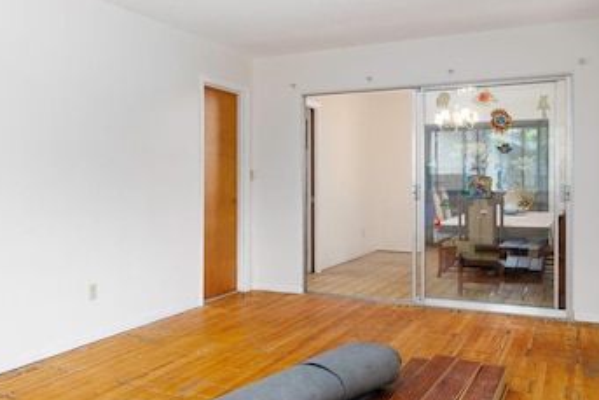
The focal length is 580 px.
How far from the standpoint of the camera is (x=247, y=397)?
2.47 metres

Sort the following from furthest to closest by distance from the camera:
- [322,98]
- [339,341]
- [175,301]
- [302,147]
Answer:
1. [322,98]
2. [302,147]
3. [175,301]
4. [339,341]

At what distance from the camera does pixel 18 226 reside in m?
3.70

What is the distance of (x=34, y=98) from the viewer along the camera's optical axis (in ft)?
12.4

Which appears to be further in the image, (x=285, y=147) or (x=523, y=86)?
(x=285, y=147)

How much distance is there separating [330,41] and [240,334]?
295 cm

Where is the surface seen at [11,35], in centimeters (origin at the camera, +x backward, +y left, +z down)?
(-362, 187, -106)

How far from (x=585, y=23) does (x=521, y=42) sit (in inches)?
20.1

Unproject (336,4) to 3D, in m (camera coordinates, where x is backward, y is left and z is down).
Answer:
(-4.51, -0.27, -1.51)

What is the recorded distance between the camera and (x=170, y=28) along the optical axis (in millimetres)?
5128

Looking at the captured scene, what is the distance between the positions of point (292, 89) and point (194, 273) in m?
2.26

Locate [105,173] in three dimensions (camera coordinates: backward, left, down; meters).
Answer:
(-4.42, 1.51, -0.20)

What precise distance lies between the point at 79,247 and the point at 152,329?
972 millimetres

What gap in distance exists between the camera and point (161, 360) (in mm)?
3891

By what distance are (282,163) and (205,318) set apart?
6.68ft

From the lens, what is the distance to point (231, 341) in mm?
4381

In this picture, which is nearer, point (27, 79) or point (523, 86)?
point (27, 79)

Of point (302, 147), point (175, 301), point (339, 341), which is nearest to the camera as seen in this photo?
point (339, 341)

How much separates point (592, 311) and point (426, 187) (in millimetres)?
1737

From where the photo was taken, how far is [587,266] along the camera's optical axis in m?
5.23

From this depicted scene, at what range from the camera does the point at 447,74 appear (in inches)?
220

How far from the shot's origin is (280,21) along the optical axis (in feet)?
16.3

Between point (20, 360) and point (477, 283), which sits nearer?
point (20, 360)
